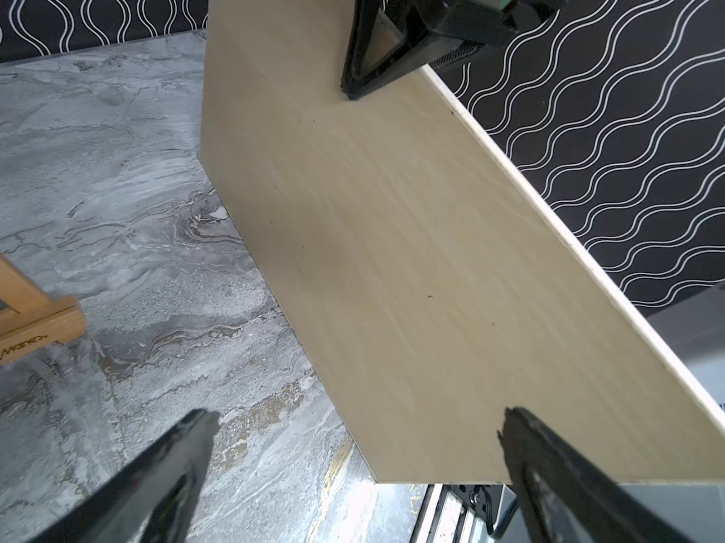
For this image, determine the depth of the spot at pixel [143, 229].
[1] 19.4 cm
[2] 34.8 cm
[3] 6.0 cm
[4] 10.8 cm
[2] 34.8 cm
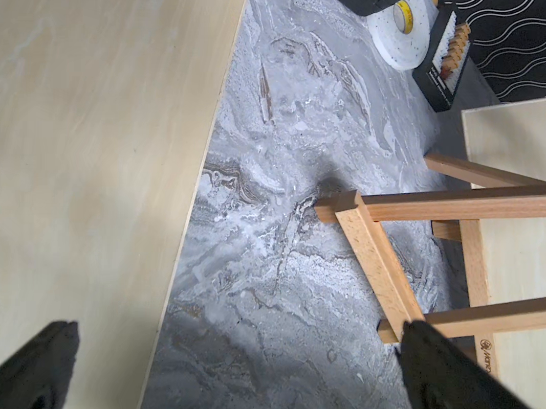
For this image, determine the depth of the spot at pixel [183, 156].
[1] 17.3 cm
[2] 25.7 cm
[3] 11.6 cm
[2] 25.7 cm
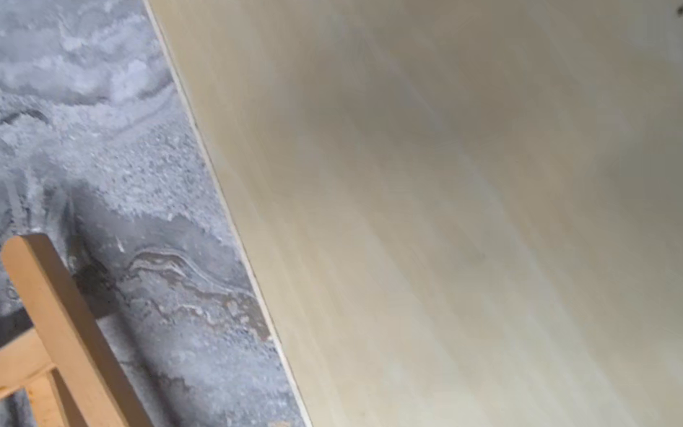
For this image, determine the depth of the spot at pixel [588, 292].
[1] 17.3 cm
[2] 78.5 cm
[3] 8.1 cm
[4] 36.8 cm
[1] 17.3 cm
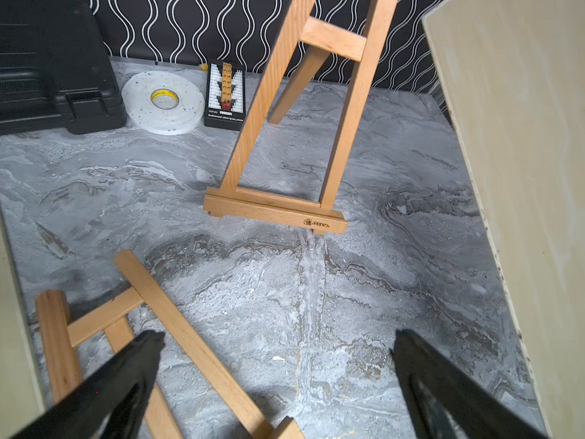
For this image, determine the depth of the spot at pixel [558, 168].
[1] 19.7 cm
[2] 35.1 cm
[1] 19.7 cm
